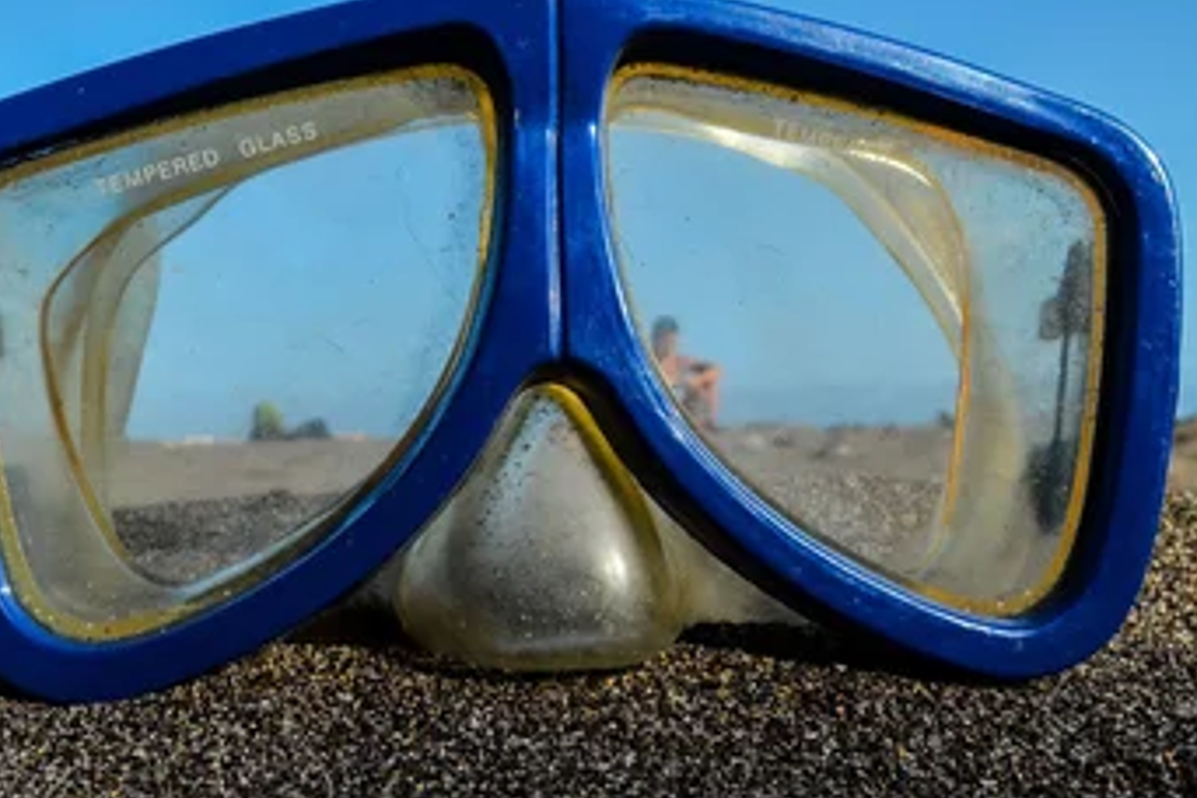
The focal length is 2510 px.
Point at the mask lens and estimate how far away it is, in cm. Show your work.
Pixel: (218, 334)
Edge pixels: (8, 572), (463, 75)
Size in the image = sqrt((463 - 8)^2 + (572 - 75)^2) = 674 px
Actual size: about 8.9 cm
Depth = focal length * actual size / size in the image = 2510 * 8.9 / 674 = 33.1 cm
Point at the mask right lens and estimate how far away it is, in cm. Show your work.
Pixel: (866, 320)
Edge pixels: (635, 68), (1069, 544)
Size in the image = sqrt((1069 - 635)^2 + (544 - 68)^2) = 644 px
Actual size: about 8.4 cm
Depth = focal length * actual size / size in the image = 2510 * 8.4 / 644 = 32.7 cm
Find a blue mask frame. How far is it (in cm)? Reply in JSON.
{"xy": [544, 313], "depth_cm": 30.7}
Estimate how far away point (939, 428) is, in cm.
33.5
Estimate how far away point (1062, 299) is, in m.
0.326
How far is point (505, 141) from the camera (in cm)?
31.1
